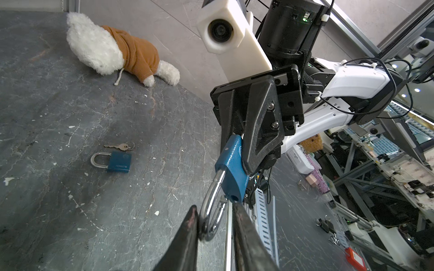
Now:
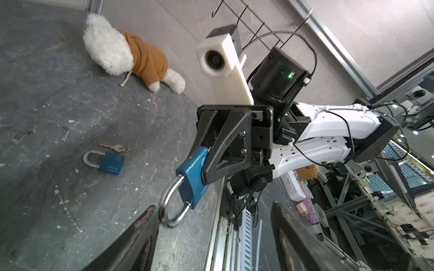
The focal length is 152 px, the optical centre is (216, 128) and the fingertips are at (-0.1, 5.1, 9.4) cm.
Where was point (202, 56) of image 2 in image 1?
[205, 31]
